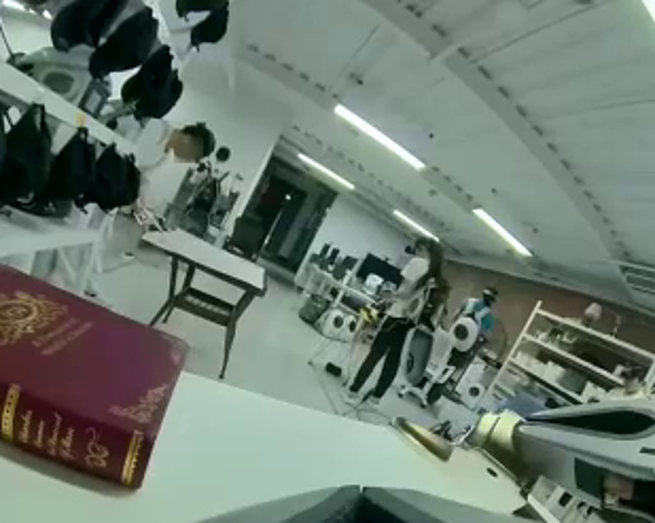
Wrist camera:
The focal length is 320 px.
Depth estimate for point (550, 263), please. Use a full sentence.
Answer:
Relative to the camera, point (550, 263) sits at a depth of 14.4 ft.
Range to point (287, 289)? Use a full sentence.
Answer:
The camera is separated from point (287, 289) by 15.7 ft.
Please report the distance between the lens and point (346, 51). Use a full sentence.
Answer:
Seen from the camera, point (346, 51) lies at a depth of 10.1 ft.
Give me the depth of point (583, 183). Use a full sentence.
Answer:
The depth of point (583, 183) is 8.9 ft.
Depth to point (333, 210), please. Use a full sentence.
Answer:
Looking through the camera, point (333, 210) is about 15.7 ft away.
